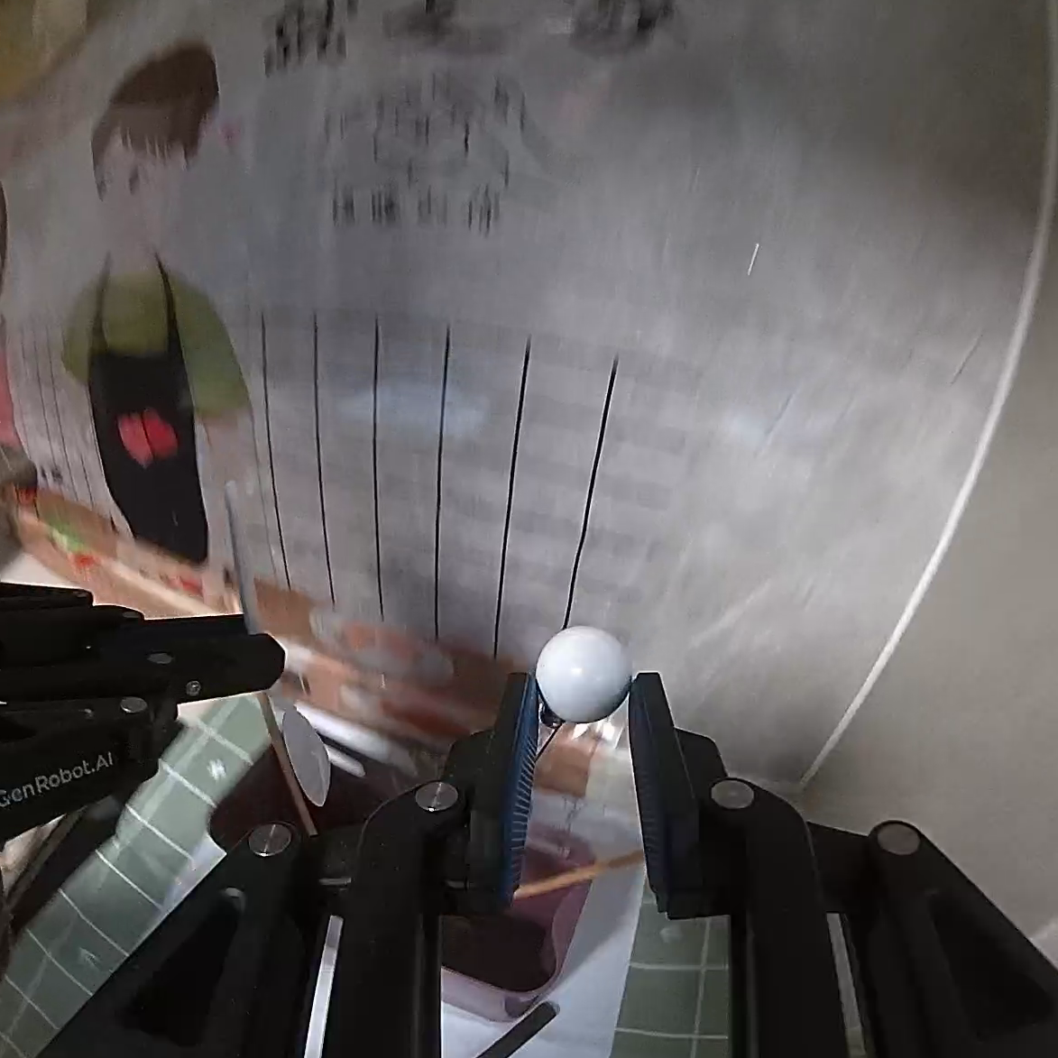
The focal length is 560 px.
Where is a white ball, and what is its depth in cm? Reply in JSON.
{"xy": [584, 673], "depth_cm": 11.6}
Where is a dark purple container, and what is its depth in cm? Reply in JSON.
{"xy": [531, 924], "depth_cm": 22.0}
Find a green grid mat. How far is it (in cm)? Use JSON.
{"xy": [667, 996], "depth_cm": 25.3}
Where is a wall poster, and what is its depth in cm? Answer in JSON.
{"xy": [405, 293], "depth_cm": 24.2}
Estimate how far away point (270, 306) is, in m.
0.256
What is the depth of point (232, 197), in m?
0.225
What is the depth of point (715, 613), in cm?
29.4
